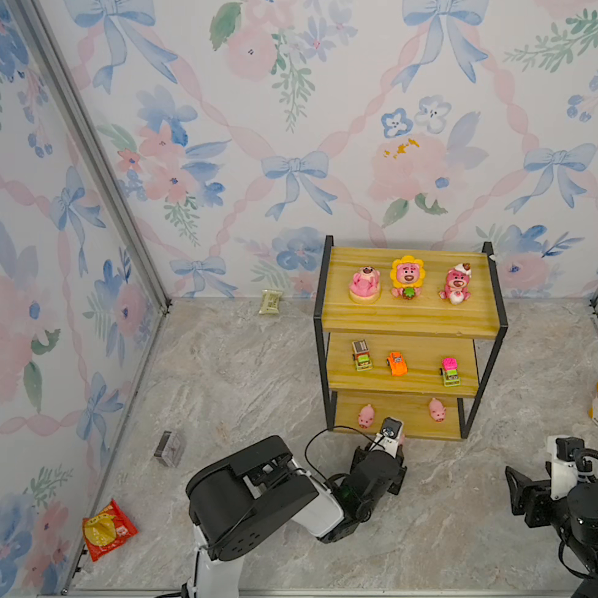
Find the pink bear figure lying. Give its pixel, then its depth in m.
(456, 284), 0.716 m
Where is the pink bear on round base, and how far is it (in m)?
(366, 287), 0.728 m
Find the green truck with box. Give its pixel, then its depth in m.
(360, 349), 0.855 m
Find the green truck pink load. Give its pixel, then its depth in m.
(450, 370), 0.837 m
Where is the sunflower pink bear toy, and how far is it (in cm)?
(407, 273), 72.1 cm
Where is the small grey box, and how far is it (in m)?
(169, 449), 0.906 m
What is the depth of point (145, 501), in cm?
89.3
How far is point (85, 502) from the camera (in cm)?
94.1
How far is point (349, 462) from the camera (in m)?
0.943
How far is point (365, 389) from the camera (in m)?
0.853
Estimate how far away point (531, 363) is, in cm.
110.2
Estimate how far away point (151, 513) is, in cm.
87.8
